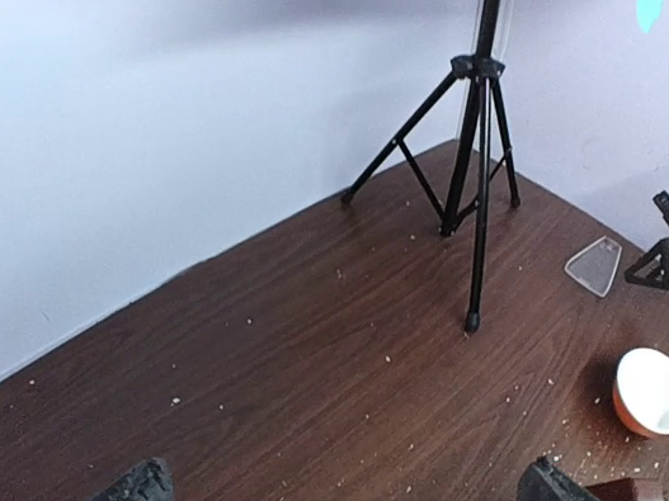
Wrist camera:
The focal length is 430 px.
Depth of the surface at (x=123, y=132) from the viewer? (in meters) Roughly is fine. 0.44 m
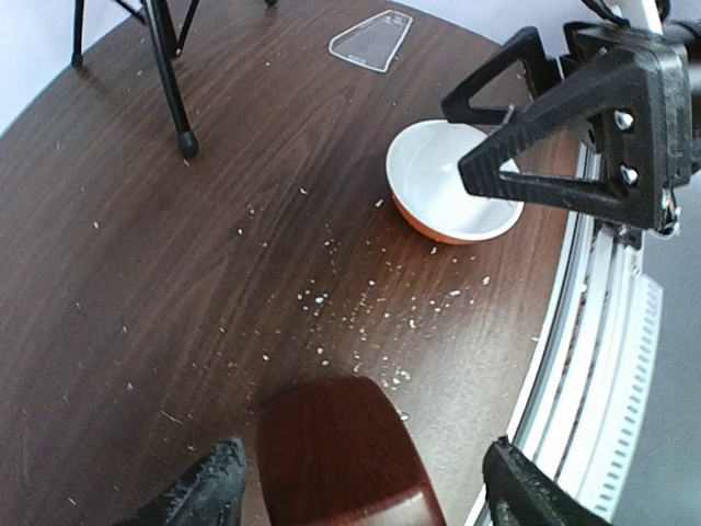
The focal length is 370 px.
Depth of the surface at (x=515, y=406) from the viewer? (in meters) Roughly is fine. 0.27 m
